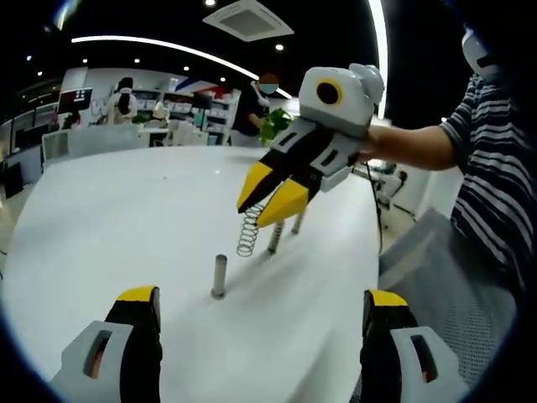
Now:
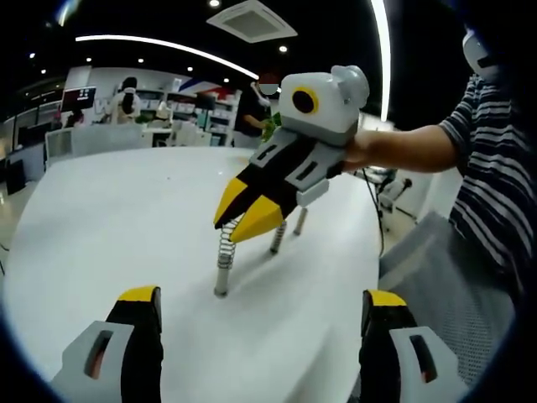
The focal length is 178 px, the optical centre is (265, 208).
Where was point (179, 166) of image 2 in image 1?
[176, 166]
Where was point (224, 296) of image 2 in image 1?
[222, 297]
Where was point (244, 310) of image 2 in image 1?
[244, 310]
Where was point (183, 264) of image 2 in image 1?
[181, 265]
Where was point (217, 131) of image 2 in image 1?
[214, 130]
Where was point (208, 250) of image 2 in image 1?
[206, 250]
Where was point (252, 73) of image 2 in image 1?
[249, 72]
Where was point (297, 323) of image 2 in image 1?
[297, 323]
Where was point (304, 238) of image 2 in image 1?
[303, 237]
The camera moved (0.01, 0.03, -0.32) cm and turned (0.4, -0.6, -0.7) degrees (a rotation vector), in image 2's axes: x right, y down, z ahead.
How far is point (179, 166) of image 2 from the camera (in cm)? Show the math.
Same point in image 1: (176, 166)
Lens distortion: too large to triangulate
Estimated depth ≈ 62.7 cm
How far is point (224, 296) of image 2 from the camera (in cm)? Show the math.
Same point in image 1: (222, 297)
Lens distortion: too large to triangulate
Estimated depth ≈ 18.6 cm
